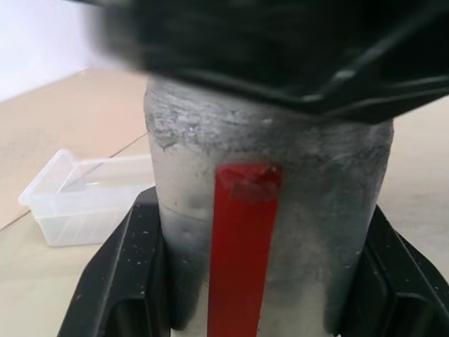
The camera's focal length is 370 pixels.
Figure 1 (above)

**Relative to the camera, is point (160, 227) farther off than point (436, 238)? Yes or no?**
no

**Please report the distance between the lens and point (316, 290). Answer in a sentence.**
The depth is 2.6in.

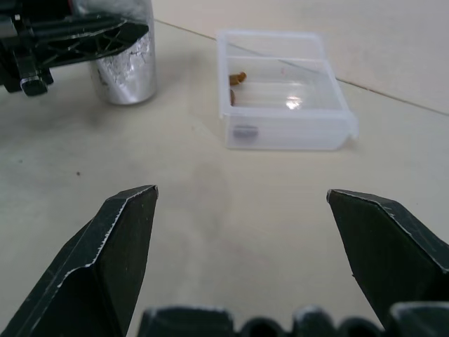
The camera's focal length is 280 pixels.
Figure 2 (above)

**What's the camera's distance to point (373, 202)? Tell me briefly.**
3.0in, roughly.

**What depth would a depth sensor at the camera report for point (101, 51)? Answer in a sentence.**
It's about 7.5in away.

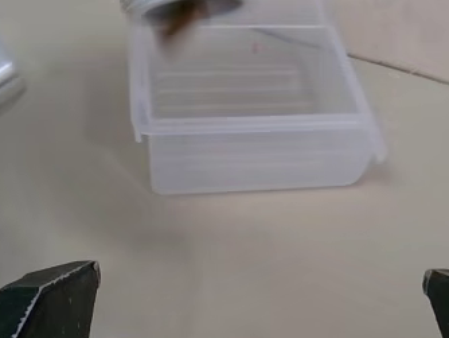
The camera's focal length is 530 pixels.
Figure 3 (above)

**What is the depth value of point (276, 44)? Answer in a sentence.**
It's roughly 12.5in from the lens.

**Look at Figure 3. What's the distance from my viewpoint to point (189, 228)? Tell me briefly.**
Approximately 9.1in.

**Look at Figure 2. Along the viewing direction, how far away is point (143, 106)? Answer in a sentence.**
Point (143, 106) sits about 10.0in away.

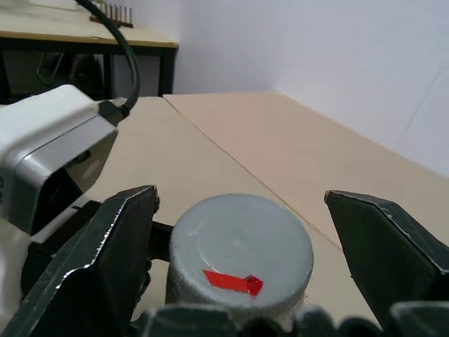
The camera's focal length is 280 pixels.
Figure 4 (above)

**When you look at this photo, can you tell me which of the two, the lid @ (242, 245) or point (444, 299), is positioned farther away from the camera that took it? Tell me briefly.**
The lid @ (242, 245), I'd say.

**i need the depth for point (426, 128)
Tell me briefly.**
23.5in, roughly.

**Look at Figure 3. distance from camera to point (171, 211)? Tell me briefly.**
Maybe 9.3in.

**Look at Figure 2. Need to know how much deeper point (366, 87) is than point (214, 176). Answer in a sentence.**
It's 3.4in deeper.

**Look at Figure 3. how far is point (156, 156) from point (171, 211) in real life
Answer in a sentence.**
They're about 1.1in apart.

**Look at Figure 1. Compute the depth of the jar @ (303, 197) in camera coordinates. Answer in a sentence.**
It's 2.2in away.

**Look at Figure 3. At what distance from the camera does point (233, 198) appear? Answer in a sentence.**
It's about 9.7in away.

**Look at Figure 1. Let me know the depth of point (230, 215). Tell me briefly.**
2.2in, roughly.

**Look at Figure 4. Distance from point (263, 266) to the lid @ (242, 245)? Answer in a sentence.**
They're about 0.4in apart.

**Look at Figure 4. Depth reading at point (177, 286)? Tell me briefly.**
About 3.1in from the camera.

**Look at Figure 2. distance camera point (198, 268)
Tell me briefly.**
Maybe 6.7in.

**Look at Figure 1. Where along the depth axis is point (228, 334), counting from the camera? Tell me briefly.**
2.7in, roughly.

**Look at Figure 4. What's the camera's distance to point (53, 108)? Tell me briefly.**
Somewhere near 4.4in.

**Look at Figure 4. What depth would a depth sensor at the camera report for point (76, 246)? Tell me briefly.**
About 2.4in from the camera.

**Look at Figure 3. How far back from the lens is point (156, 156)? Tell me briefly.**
Depth: 8.8in.

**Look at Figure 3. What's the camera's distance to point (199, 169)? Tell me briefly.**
9.3in from the camera.

